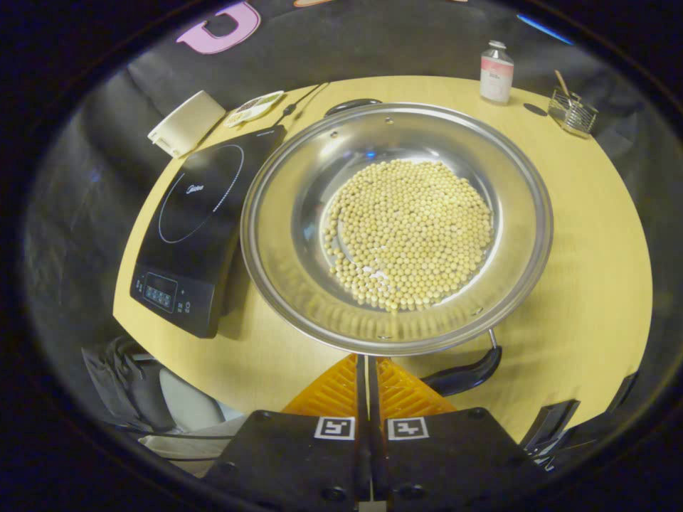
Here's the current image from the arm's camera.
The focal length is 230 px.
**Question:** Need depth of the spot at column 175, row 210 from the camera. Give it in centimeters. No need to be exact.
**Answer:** 29

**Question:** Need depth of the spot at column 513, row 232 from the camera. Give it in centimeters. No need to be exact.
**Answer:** 17

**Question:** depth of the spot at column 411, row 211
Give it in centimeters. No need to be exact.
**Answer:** 24

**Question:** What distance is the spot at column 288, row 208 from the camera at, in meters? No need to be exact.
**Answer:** 0.25

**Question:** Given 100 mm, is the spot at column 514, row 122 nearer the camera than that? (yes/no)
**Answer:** no

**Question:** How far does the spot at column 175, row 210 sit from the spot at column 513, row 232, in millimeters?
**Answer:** 449

